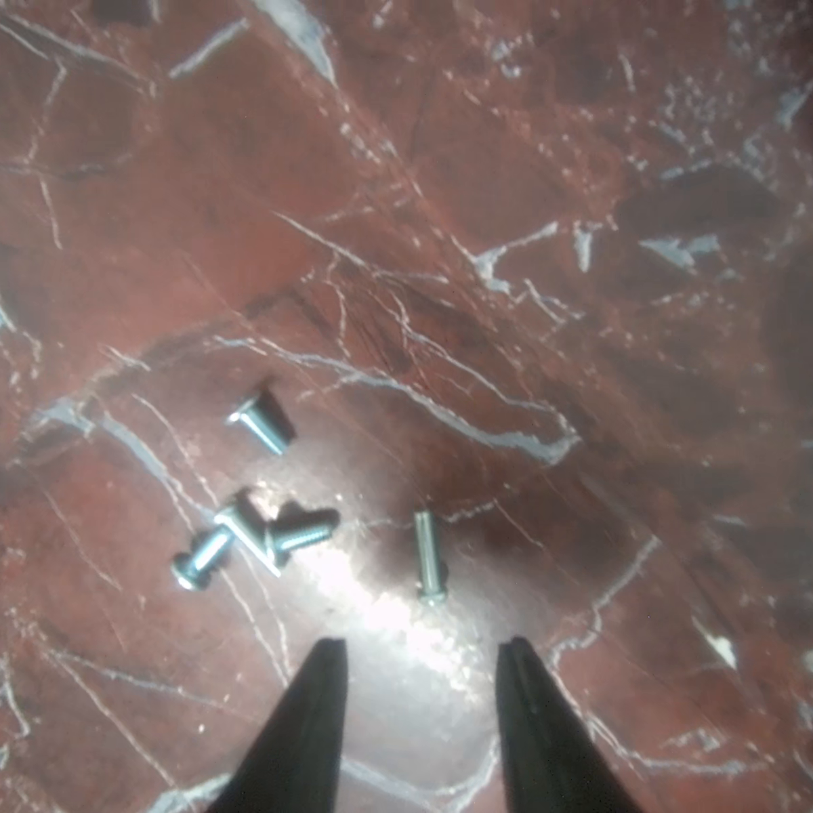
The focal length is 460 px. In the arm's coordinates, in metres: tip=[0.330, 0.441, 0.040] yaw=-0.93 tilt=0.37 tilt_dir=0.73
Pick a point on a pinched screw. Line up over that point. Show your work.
Pinched screw: pixel (261, 419)
Going straight down, the gripper lands at: (426, 597)
Error right in the image ≈ -0.042 m
Error up in the image ≈ 0.045 m
Image right, in the arm's axes = (cos(yaw), sin(yaw)) = (cos(-0.93), sin(-0.93)) = (0.598, -0.802)
Image up, in the arm's axes = (-sin(yaw), cos(yaw)) = (0.802, 0.598)
Move = error right · image right + error up · image up = -0.042 · (0.598, -0.802) + 0.045 · (0.802, 0.598) = (0.011, 0.061) m
New position = tip + move = (0.330, 0.441) + (0.011, 0.061) = (0.341, 0.502) m
Length of the move = √(0.011² + 0.061²) = 0.062 m
Lined up to begin with (within 0.02 m)? 0.062 ≥ 0.02, so no
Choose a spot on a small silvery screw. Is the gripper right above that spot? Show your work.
Small silvery screw: pixel (423, 520)
Going straight down, the gripper lands at: (426, 597)
Error right in the image ≈ -0.001 m
Error up in the image ≈ 0.020 m
Image right, in the arm's axes = (cos(yaw), sin(yaw)) = (cos(-0.93), sin(-0.93)) = (0.598, -0.802)
Image up, in the arm's axes = (-sin(yaw), cos(yaw)) = (0.802, 0.598)
Move = error right · image right + error up · image up = -0.001 · (0.598, -0.802) + 0.020 · (0.802, 0.598) = (0.015, 0.013) m
New position = tip + move = (0.330, 0.441) + (0.015, 0.013) = (0.345, 0.454) m
Length of the move = √(0.015² + 0.013²) = 0.01985 m
Lined up (within 0.02 m)? 0.01985 < 0.02, so yes
